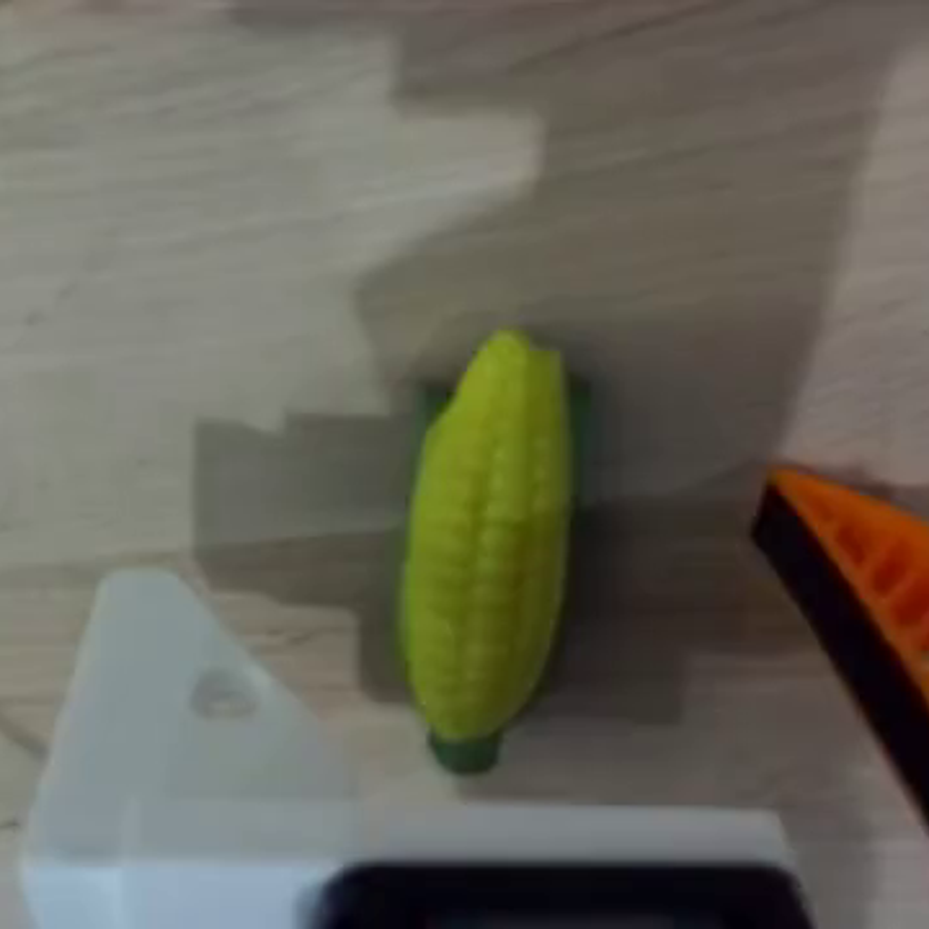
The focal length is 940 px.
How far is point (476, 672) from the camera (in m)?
0.187
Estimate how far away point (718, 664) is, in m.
0.214
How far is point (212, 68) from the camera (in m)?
0.185
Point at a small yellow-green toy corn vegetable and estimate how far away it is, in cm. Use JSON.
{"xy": [491, 548], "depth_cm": 17.8}
